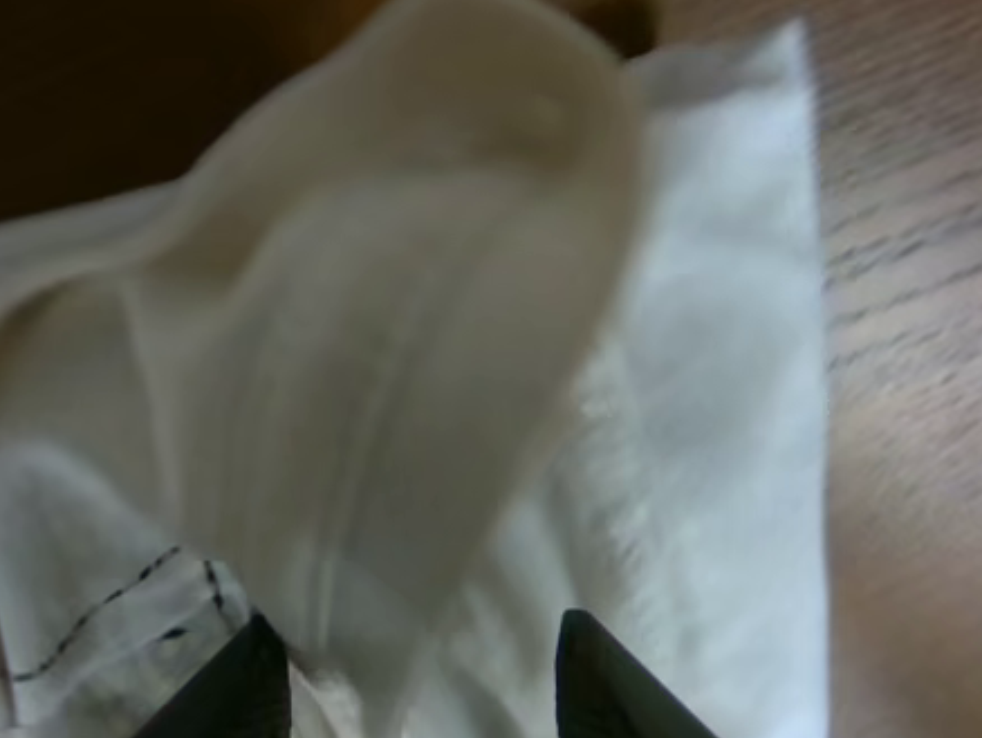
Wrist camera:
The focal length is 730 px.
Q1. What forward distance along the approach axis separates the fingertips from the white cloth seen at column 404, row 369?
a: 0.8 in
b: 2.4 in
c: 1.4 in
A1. c

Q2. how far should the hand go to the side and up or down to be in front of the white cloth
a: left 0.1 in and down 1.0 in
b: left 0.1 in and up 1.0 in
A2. b

